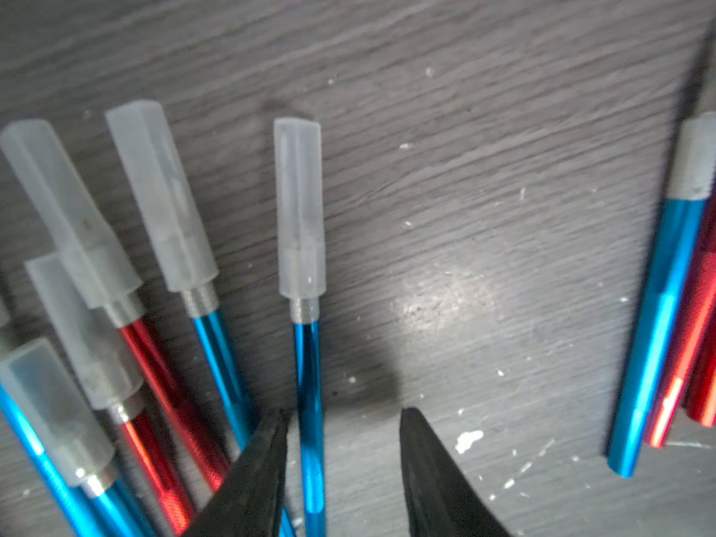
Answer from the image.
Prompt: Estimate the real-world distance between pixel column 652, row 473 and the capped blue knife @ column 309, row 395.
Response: 0.142m

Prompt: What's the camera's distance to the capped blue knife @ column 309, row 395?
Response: 0.090m

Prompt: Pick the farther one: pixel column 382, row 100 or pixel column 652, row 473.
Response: Pixel column 652, row 473

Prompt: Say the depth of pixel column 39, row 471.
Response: 0.084m

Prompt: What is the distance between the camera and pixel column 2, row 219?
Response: 0.070m

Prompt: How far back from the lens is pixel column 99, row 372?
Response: 0.076m

